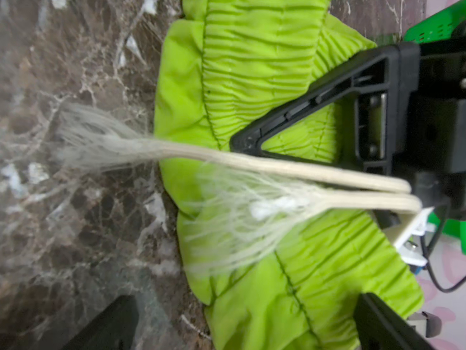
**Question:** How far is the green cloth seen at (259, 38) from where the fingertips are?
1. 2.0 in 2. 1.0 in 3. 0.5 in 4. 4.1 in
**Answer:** 4

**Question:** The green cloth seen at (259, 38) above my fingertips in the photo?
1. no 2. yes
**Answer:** 2

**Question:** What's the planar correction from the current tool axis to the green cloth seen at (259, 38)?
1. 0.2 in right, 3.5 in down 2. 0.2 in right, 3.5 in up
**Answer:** 2

